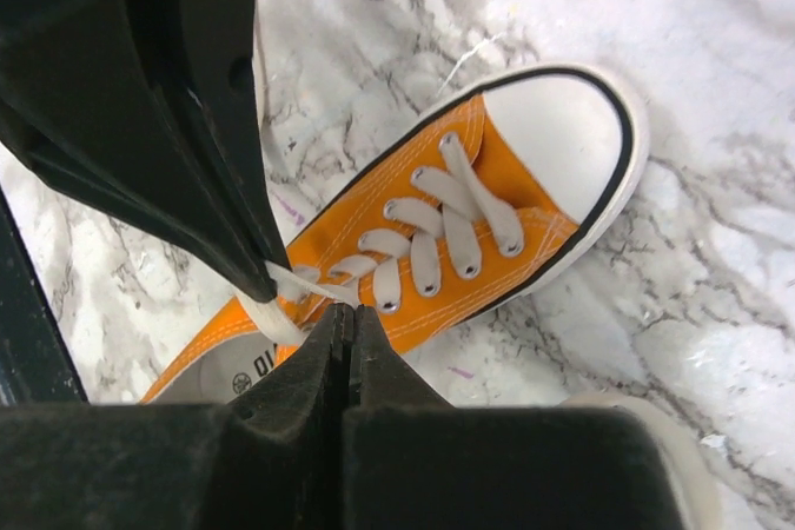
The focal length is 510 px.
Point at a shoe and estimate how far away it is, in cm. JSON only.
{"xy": [494, 193], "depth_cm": 19.0}
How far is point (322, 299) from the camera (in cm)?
19.9
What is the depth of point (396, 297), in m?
0.194
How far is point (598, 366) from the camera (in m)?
0.220
